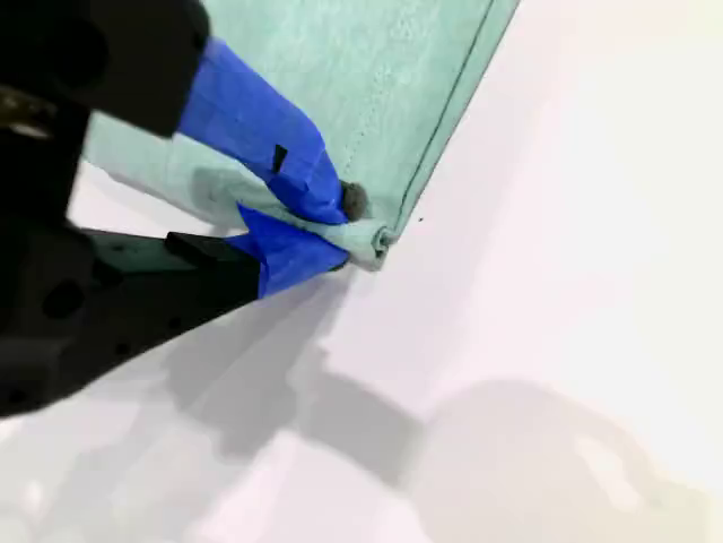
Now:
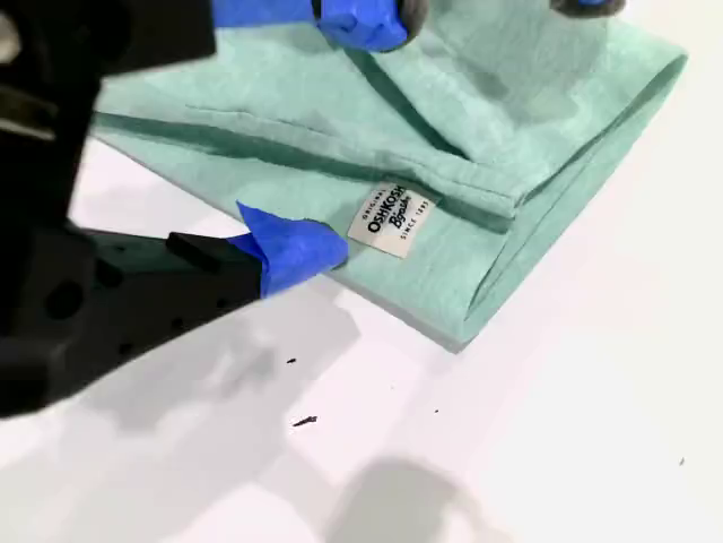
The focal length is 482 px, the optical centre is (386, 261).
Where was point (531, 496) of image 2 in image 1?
[581, 382]
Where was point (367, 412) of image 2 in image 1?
[354, 304]
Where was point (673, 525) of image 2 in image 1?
out of view
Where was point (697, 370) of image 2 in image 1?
out of view
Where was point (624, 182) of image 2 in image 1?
out of view
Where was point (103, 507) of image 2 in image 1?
[85, 444]
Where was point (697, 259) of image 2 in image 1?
out of view
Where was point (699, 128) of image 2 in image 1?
out of view
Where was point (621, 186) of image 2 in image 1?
out of view
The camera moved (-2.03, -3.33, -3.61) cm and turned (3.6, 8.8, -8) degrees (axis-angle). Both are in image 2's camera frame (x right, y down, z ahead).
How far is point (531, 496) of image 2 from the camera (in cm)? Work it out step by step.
In image 1: (581, 382)
Lens distortion: too large to triangulate
Depth ~ 13.1 cm
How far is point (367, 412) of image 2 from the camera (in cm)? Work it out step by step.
In image 1: (354, 304)
Lens distortion: too large to triangulate
Depth ~ 14.2 cm
